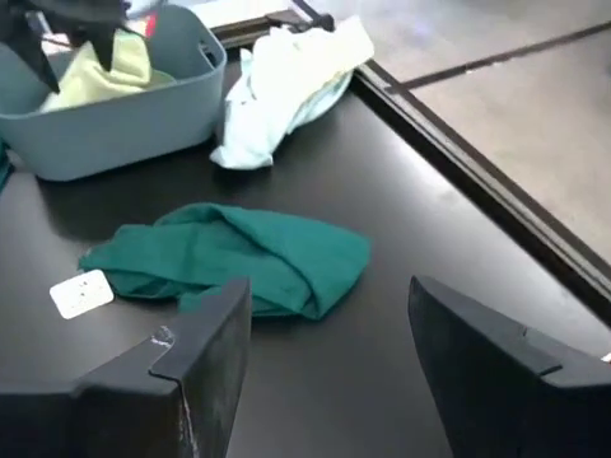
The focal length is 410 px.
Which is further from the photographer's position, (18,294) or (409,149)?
(409,149)

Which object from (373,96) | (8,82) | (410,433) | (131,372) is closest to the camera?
(131,372)

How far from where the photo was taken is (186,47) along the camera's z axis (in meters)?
0.601

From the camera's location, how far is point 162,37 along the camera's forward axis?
0.604 meters

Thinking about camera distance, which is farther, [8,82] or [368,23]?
[368,23]

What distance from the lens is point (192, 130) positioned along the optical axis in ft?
1.790

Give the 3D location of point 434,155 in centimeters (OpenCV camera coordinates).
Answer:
(19.2, -10.9, 61.7)

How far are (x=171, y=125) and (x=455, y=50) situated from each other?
2536 mm

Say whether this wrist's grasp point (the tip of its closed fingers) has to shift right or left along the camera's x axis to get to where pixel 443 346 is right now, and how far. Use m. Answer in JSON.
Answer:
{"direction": "right", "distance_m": 0.019}

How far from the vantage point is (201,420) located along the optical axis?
0.224 feet

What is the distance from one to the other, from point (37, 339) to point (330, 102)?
504mm

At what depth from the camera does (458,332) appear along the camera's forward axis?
0.259ft

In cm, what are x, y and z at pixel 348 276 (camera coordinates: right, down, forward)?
(4.6, 5.2, 45.2)

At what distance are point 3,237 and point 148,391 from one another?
0.516 metres

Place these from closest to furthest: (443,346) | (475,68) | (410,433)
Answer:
(443,346) < (410,433) < (475,68)

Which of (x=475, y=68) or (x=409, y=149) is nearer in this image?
(x=409, y=149)

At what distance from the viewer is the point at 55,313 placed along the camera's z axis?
41.3 centimetres

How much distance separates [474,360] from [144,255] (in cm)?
39.2

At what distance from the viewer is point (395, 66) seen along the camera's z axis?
2.389 metres

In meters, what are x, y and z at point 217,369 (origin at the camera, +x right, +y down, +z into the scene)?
(-0.016, 0.026, 0.075)

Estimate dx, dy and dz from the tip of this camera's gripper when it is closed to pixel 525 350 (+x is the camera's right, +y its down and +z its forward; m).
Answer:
(0.026, 0.001, -0.043)

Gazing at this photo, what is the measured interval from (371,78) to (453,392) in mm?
688

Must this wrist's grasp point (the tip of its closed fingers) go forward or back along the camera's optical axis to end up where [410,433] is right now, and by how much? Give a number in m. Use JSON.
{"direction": "forward", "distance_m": 0.276}

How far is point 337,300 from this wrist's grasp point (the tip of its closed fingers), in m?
0.356

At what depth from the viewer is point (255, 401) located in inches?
15.20

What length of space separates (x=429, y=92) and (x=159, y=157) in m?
2.020

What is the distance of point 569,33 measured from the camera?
2.900m
